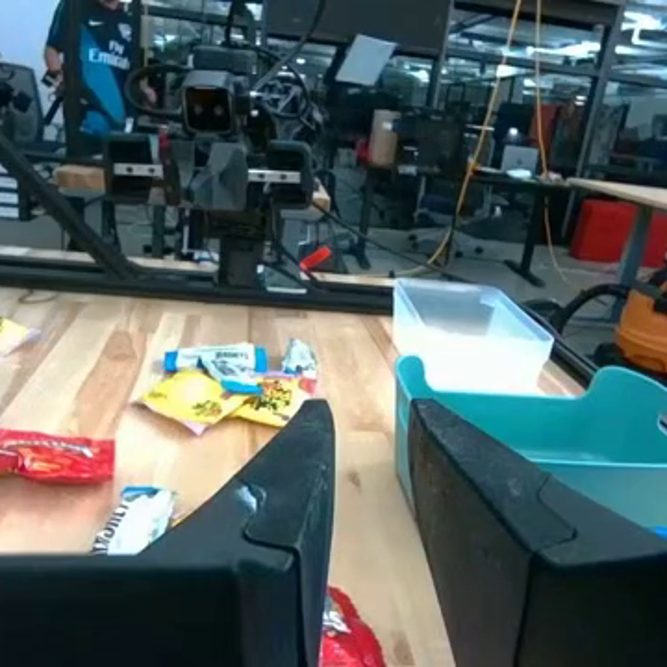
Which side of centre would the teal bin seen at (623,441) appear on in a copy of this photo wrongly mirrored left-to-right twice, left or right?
right

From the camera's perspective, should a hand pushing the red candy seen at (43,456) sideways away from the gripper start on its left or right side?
right

